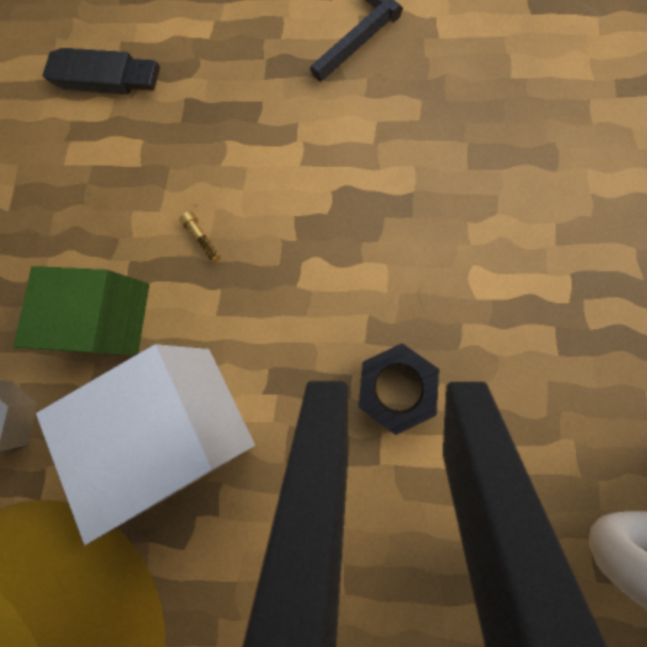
Q: Relative to the gripper's current aim, how far over and up or down is the bolt? In cm, please.
A: Left 7.2 cm, then up 1.9 cm.
Q: Looking at this frame, how far are the fingertips from the block seen at (x=141, y=434)? In cm, please.
A: 7.8 cm.
Q: How far is it, along the gripper's heading, from the fingertips to the bolt? In cm, please.
A: 8.8 cm.
